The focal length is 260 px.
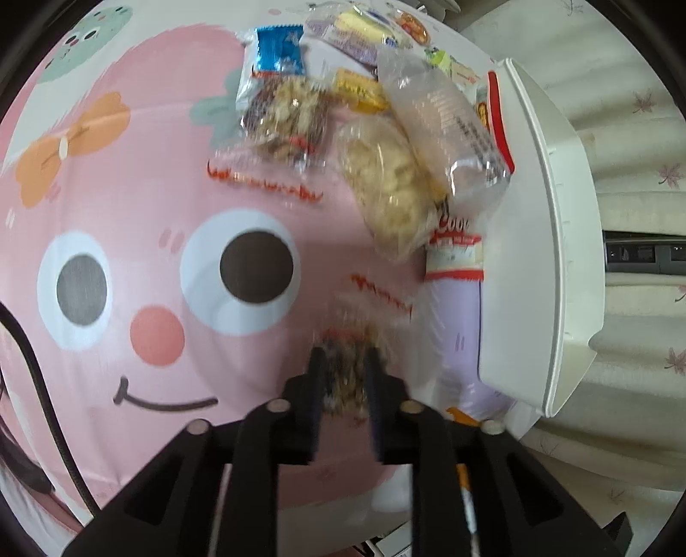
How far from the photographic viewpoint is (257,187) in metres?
0.14

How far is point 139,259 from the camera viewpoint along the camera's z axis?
0.11 metres

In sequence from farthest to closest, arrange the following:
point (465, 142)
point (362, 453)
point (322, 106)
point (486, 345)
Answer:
point (486, 345)
point (362, 453)
point (322, 106)
point (465, 142)

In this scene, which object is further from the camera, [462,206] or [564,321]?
[564,321]

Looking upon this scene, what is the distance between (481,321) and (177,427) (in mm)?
252

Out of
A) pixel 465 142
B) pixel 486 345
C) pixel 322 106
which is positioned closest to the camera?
pixel 465 142

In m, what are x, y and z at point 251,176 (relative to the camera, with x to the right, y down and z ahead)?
(-0.051, -0.065, 0.134)

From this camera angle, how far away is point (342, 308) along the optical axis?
0.533 ft

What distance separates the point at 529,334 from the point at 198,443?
0.22 m

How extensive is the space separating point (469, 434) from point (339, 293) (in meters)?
0.11

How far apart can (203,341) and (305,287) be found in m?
0.07

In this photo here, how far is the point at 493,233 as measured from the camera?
193mm

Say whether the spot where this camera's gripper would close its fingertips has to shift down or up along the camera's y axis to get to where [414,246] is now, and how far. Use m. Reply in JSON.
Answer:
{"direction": "up", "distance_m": 0.059}

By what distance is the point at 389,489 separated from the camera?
0.19 metres

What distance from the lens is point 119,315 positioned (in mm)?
107

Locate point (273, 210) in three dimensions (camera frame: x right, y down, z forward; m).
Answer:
(-0.039, -0.046, 0.143)

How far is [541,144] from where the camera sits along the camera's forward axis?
0.423 feet

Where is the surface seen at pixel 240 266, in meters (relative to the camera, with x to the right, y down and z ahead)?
(-0.055, -0.013, 0.136)

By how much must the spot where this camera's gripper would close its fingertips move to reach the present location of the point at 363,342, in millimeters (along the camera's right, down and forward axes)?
(14, -1, 37)

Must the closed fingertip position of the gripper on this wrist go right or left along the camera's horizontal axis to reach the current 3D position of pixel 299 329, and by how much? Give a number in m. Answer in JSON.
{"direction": "left", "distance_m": 0.024}

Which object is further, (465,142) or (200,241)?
(200,241)

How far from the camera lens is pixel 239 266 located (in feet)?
0.45

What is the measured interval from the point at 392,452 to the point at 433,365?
0.462 ft

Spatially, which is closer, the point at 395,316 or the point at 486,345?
the point at 395,316

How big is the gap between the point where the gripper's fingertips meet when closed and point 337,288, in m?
0.05

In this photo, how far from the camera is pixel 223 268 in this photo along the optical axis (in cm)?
13.2
